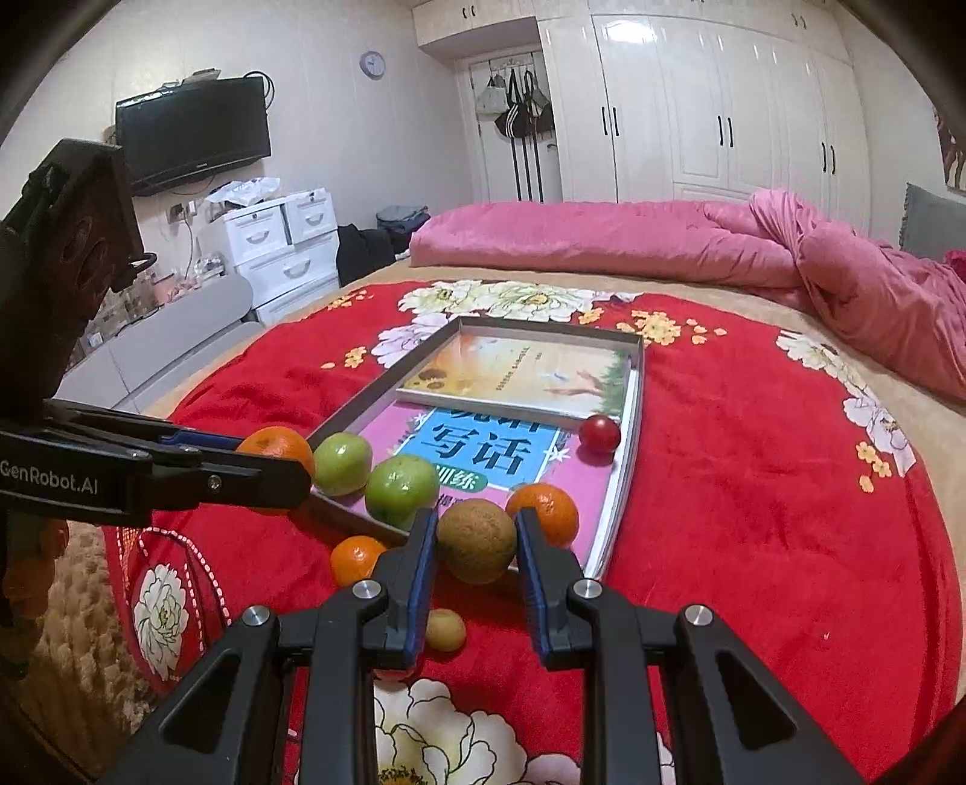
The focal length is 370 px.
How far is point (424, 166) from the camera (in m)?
2.37
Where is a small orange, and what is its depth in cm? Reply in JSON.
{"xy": [558, 516], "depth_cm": 17.9}
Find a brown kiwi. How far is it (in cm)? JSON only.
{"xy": [474, 532], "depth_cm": 10.5}
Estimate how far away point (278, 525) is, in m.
0.23
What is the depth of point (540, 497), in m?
0.19
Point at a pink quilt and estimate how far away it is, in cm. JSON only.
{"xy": [669, 243], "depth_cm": 60.8}
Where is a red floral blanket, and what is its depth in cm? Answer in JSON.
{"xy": [783, 505], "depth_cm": 18.8}
